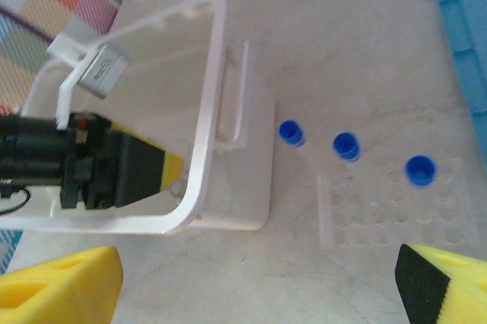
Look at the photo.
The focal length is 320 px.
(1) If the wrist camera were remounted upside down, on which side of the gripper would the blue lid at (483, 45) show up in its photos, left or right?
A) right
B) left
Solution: B
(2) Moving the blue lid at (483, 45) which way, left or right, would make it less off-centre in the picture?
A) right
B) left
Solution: B
